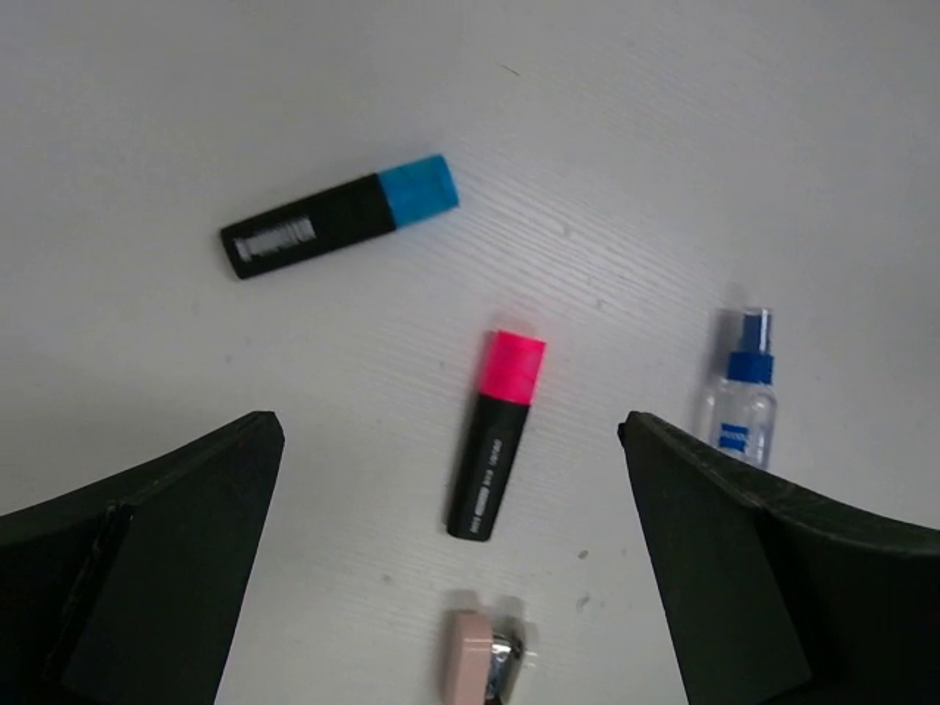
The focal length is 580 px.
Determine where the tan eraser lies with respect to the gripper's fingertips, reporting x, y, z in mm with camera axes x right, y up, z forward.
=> (5, -122, 129)
